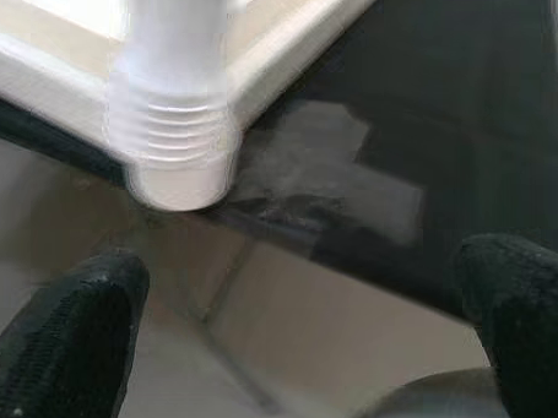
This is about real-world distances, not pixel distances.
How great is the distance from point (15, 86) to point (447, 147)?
0.987ft

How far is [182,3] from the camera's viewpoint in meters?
0.203

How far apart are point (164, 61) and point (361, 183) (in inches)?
6.39

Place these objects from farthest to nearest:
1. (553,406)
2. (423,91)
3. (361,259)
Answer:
1. (423,91)
2. (361,259)
3. (553,406)

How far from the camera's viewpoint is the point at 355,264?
30.0cm

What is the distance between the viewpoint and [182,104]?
0.236m

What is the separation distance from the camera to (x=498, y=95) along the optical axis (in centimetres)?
42.7

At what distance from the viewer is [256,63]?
0.335 meters

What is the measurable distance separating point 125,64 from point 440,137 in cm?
24.2

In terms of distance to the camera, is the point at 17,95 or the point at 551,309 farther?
the point at 17,95

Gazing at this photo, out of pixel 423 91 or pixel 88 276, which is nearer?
pixel 88 276

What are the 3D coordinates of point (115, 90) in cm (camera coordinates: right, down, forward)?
(-7.8, -5.7, 24.1)

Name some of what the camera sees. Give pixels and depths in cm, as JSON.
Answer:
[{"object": "socket", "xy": [174, 150], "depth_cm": 25.6}]

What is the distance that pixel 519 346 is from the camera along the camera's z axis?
8.1cm

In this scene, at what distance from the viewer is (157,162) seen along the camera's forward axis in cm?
26.3

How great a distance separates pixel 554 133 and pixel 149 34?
0.334 m

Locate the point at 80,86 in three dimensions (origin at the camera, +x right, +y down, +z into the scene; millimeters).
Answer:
(-117, -72, 294)

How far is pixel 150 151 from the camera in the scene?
0.257 m
